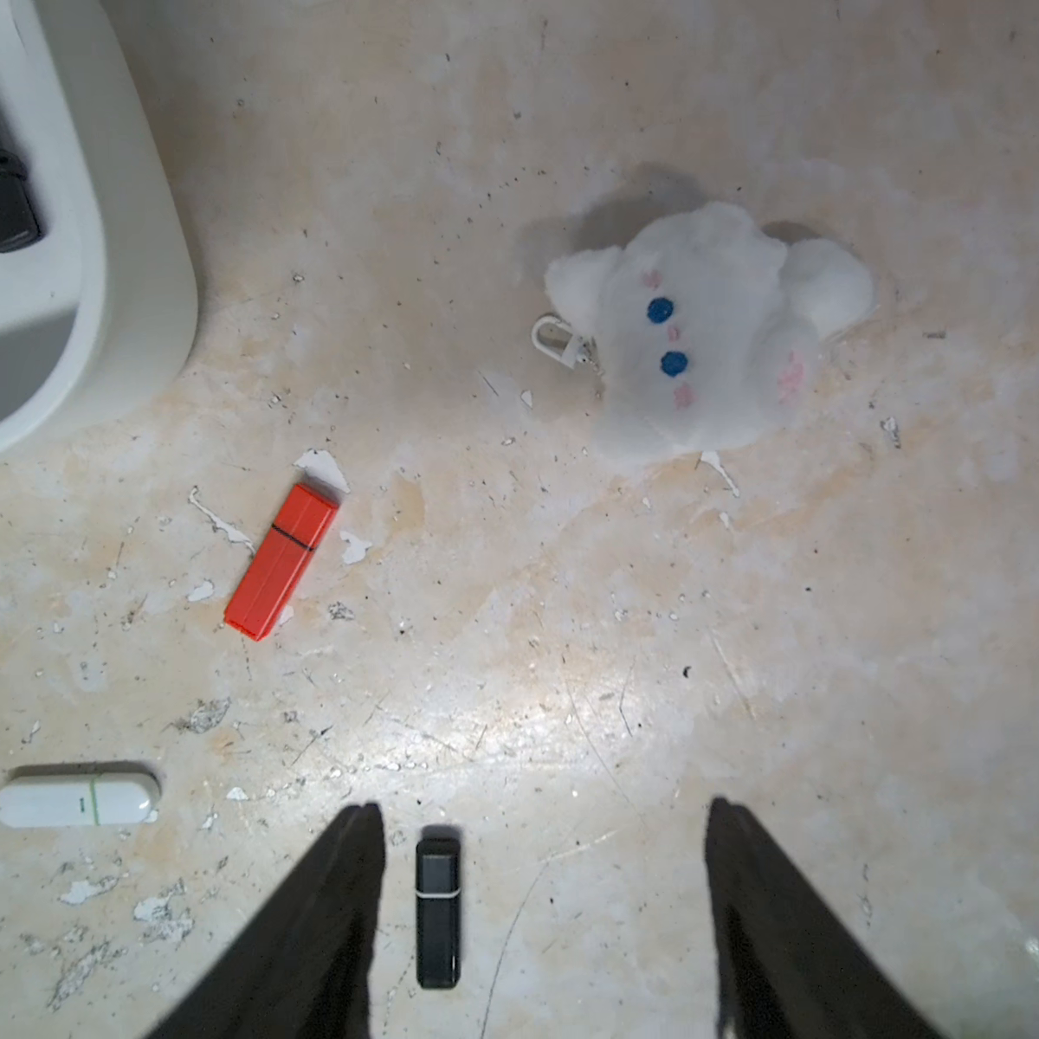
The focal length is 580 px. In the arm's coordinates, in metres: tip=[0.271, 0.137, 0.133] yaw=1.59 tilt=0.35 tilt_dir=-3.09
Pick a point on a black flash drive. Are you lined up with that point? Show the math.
Black flash drive: pixel (440, 849)
Going straight down, the gripper lands at: (525, 617)
Error right in the picture ≈ -0.033 m
Error up in the picture ≈ -0.085 m
Picture right, in the arm's axes = (cos(yaw), sin(yaw)) = (cos(1.59), sin(1.59)) = (-0.019, 1.000)
Picture up, in the arm's axes = (-sin(yaw), cos(yaw)) = (-1.000, -0.019)
Move = error right · picture right + error up · picture up = -0.033 · (-0.019, 1.000) + (-0.085) · (-1.000, -0.019) = (0.086, -0.031) m
Goal = tip + move = (0.271, 0.137) + (0.086, -0.031) = (0.357, 0.106) m
Distance to move = √(0.086² + (-0.031)²) = 0.091 m
Lined up (within 0.02 m)? 0.091 ≥ 0.02, so no
